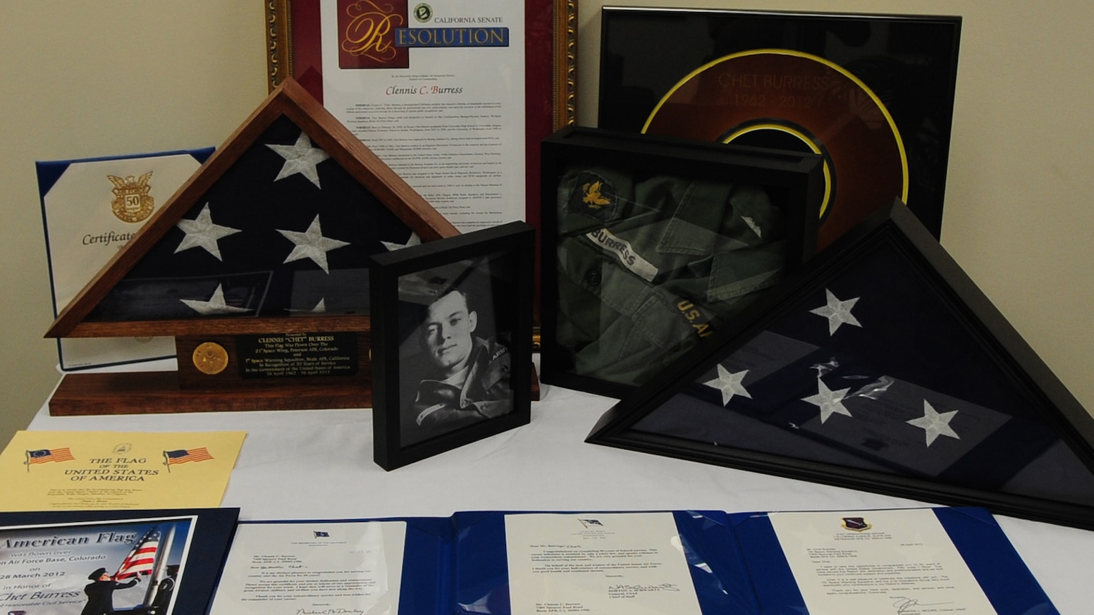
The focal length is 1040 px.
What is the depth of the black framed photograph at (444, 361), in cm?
113.7
